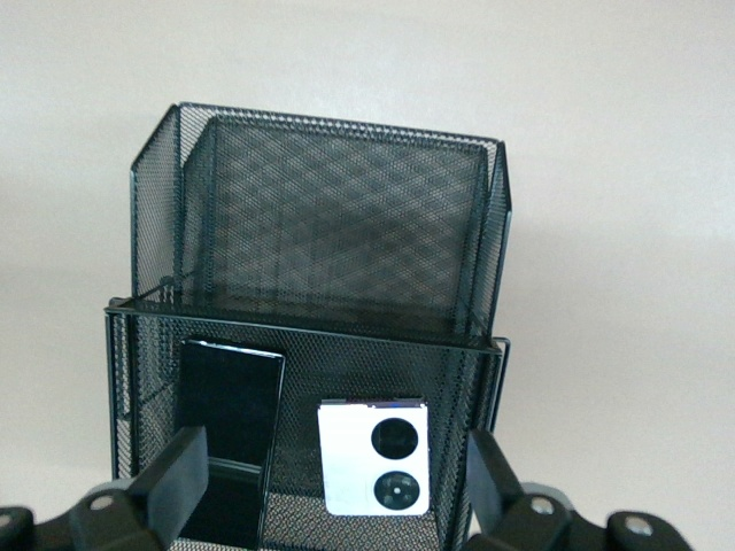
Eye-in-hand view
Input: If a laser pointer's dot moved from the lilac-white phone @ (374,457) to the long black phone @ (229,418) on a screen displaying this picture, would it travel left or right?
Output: left
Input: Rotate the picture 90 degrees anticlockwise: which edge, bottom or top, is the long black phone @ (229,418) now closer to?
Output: bottom
